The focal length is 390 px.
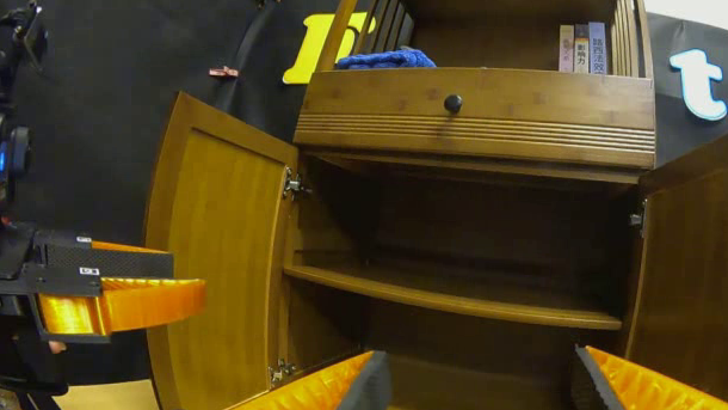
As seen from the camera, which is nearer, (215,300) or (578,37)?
(215,300)

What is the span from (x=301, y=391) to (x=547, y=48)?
98.5cm

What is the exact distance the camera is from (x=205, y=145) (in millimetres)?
443

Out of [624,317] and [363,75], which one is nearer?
[624,317]

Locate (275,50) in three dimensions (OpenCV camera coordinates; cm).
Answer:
(-34.0, -58.2, 121.0)

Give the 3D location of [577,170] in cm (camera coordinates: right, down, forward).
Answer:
(26.6, -4.8, 42.4)

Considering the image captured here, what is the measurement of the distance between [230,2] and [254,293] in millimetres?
1168

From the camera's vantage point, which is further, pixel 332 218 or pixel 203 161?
pixel 332 218

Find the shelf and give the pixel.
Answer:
[456,295]

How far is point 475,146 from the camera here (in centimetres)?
48.5

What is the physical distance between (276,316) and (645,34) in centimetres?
76.5

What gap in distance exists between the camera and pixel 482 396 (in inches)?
26.55

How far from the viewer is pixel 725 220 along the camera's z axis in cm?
18.5

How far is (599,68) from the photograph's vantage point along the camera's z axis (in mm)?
596

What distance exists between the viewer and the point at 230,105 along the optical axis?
3.981 ft

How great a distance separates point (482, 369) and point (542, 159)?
0.597 metres

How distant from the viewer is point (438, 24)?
96.0 centimetres

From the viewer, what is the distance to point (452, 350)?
80.7 cm
